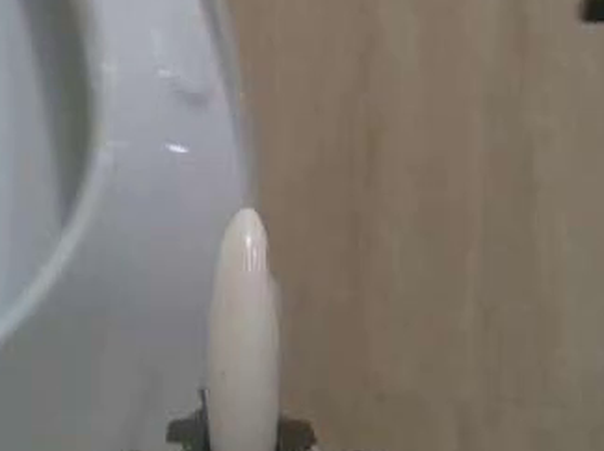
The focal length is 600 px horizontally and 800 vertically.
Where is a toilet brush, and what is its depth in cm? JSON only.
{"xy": [246, 353], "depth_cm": 17.0}
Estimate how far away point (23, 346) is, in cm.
22.7
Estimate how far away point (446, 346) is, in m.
0.558
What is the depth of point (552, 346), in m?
0.490
